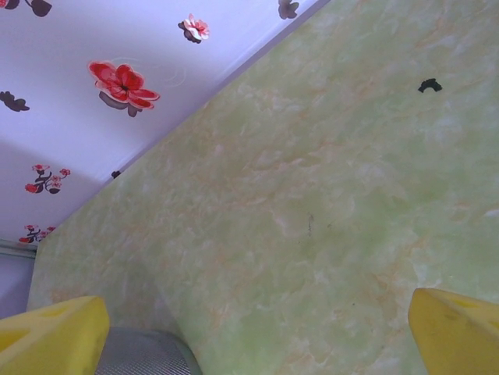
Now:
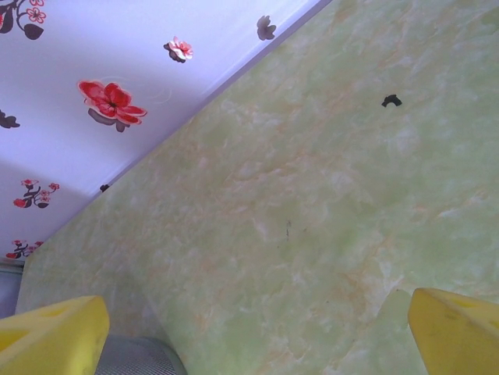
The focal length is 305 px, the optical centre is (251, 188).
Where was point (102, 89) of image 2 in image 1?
[113, 71]
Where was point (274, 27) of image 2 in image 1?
[296, 5]
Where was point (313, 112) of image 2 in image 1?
[340, 98]
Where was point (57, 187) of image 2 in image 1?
[68, 172]
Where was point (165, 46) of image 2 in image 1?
[180, 25]
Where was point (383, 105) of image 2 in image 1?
[420, 90]
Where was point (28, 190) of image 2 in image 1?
[39, 175]
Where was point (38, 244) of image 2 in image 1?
[50, 229]
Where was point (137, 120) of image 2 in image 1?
[150, 105]
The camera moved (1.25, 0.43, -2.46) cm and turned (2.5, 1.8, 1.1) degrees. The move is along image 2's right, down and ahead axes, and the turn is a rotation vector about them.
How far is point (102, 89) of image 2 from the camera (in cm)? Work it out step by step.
In image 1: (113, 71)
Lens distortion: small
With the camera's turn undone = (113, 71) rotated by (-2.5, -1.8, -1.1) degrees = (101, 87)
Parallax in y = 87 - 89 = -2 px, too small to triangulate
Estimated depth ≈ 51.0 cm
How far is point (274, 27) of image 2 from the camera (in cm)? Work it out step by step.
In image 1: (296, 5)
Lens distortion: small
With the camera's turn undone = (296, 5) rotated by (-2.5, -1.8, -1.1) degrees = (282, 23)
Parallax in x = 282 - 274 = 8 px, too small to triangulate
Estimated depth ≈ 49.9 cm
